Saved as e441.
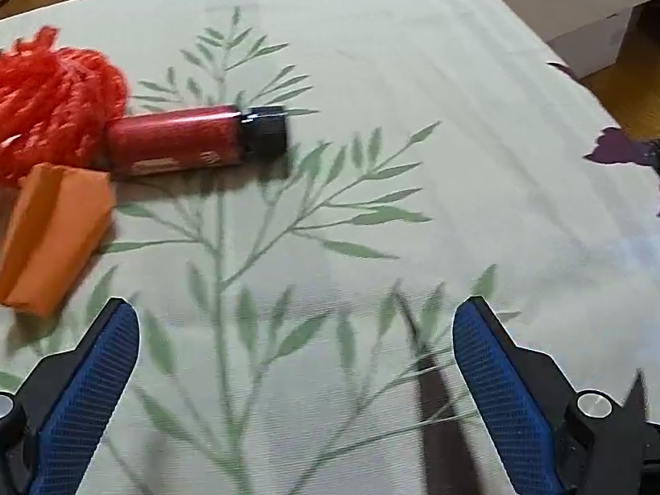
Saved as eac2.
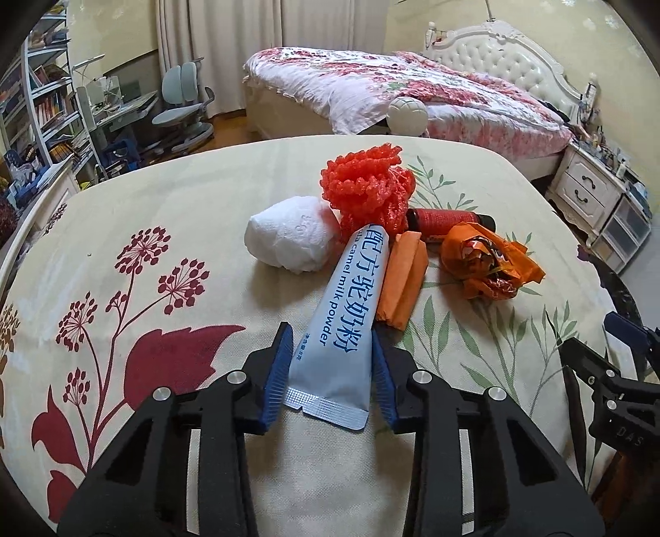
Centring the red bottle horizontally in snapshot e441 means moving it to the right.
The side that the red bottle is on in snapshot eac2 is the right.
